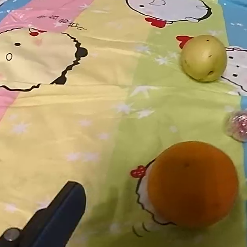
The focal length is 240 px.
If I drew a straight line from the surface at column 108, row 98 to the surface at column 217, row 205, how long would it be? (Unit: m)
0.153 meters

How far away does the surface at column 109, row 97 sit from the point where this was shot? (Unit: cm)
24.5 centimeters

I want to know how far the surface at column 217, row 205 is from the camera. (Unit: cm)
13.5 centimeters

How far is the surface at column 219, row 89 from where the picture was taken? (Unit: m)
0.261 meters

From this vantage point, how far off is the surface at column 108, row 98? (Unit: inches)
9.6 inches

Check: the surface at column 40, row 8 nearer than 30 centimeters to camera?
no

